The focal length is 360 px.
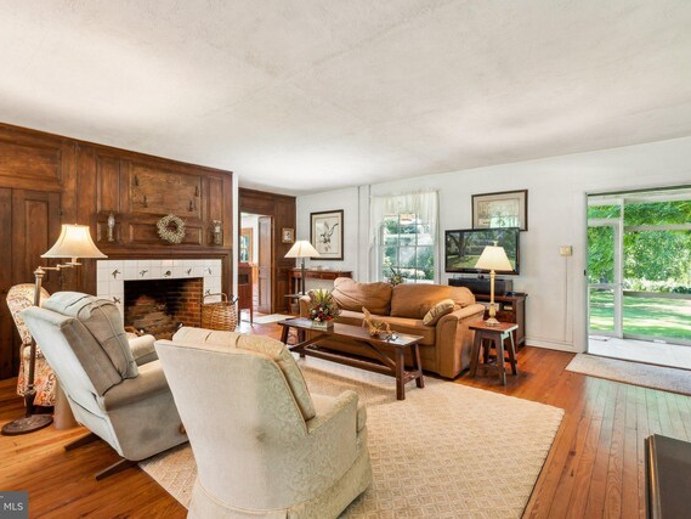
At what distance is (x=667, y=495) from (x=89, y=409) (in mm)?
2539

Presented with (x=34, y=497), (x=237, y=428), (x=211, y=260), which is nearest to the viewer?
(x=237, y=428)

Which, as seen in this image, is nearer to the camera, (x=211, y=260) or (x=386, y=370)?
(x=386, y=370)

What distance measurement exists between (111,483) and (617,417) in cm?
350

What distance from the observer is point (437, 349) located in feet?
12.0

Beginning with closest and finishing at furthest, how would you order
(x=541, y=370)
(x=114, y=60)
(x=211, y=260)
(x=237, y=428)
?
(x=237, y=428)
(x=114, y=60)
(x=541, y=370)
(x=211, y=260)

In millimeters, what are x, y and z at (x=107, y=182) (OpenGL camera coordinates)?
(-2841, 911, -4212)

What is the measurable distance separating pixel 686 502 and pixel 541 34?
229 centimetres

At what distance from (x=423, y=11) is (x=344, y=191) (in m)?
5.14

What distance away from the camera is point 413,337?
136 inches

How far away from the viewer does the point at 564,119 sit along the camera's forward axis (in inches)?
137

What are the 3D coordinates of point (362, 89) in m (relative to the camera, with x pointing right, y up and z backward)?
(0.13, 1.31, -2.80)

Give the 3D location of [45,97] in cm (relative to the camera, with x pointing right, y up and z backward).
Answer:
(-246, 132, -288)

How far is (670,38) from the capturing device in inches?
86.1

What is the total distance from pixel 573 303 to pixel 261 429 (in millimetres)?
4682

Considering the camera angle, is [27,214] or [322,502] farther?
[27,214]

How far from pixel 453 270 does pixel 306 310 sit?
235cm

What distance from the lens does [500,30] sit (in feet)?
6.86

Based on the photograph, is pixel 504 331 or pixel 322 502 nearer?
pixel 322 502

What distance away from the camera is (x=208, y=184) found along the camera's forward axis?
5.24m

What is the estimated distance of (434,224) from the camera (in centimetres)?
582

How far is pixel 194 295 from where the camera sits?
202 inches

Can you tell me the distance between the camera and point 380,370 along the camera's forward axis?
130 inches
